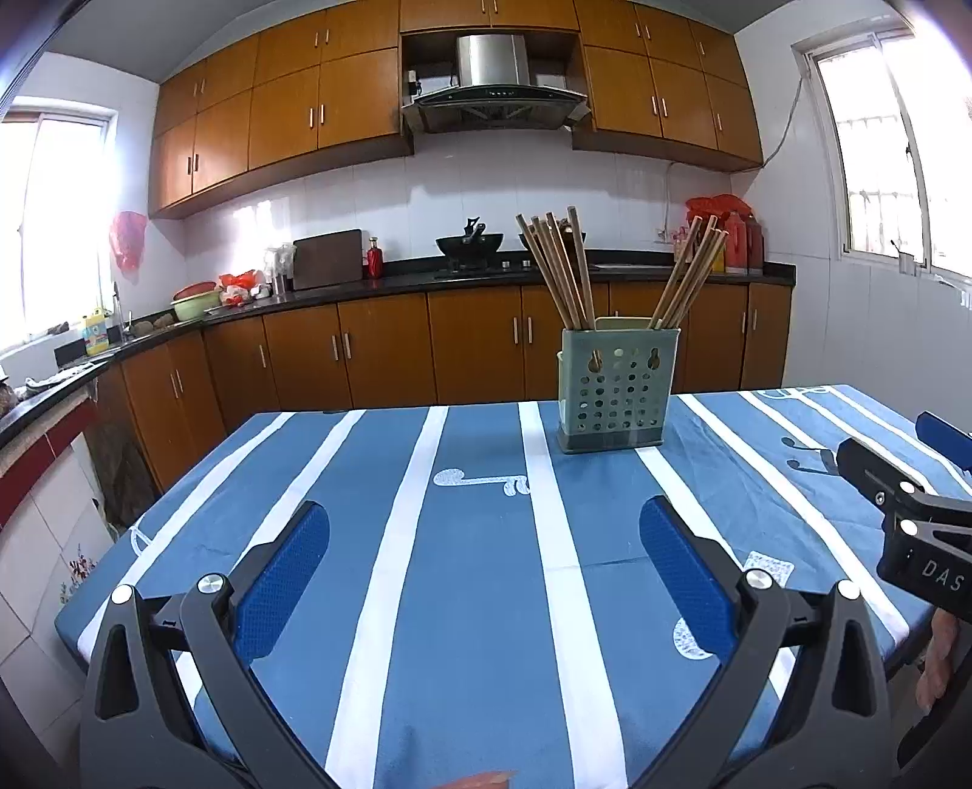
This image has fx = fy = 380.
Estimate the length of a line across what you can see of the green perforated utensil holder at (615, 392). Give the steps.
Actual size ≈ 15.7 cm
Edge pixels: (618, 317), (618, 448)
Size in the image = 448 − 317 = 131 px
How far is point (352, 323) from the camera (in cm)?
148.7
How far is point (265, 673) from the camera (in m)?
0.161
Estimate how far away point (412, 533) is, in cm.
30.8
